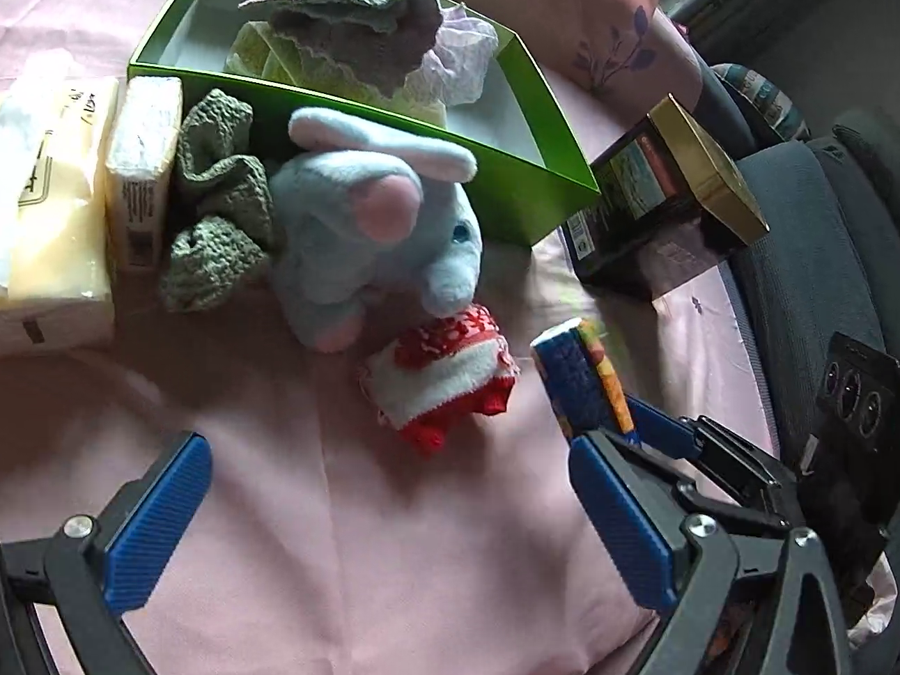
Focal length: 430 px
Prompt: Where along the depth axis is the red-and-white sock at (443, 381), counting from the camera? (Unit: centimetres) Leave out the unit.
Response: 18.0

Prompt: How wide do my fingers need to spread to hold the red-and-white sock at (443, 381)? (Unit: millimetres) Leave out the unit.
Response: 46

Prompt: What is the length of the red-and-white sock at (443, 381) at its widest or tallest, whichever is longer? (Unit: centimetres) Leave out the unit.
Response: 6.9

